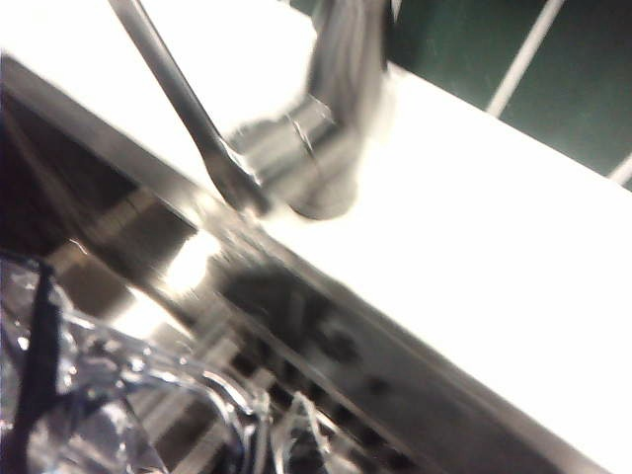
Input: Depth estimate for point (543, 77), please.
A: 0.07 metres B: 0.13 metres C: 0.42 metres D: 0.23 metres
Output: D: 0.23 metres
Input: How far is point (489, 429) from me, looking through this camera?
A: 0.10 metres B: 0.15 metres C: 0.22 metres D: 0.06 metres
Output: C: 0.22 metres
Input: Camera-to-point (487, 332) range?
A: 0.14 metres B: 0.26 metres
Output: B: 0.26 metres
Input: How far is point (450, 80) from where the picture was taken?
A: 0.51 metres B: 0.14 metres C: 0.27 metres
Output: C: 0.27 metres
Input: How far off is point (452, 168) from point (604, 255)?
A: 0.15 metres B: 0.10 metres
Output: B: 0.10 metres
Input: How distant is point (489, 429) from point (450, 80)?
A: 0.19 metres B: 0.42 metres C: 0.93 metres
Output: A: 0.19 metres
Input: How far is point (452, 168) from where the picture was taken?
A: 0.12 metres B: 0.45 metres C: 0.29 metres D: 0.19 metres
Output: C: 0.29 metres
